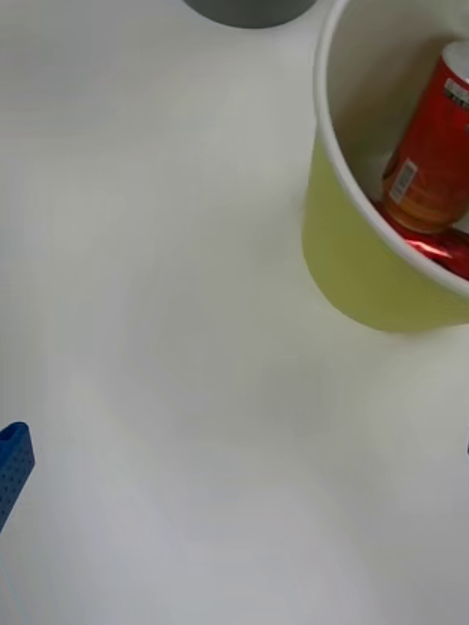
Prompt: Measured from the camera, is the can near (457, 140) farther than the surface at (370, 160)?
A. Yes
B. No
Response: B

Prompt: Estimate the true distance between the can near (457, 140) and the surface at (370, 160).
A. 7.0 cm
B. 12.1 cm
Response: B

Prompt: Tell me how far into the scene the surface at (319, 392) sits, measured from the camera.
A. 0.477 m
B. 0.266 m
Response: A

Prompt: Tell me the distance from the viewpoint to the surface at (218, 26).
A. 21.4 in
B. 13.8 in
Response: A

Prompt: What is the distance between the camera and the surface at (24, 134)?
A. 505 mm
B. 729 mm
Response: A

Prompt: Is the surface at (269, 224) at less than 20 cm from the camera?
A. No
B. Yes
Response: A

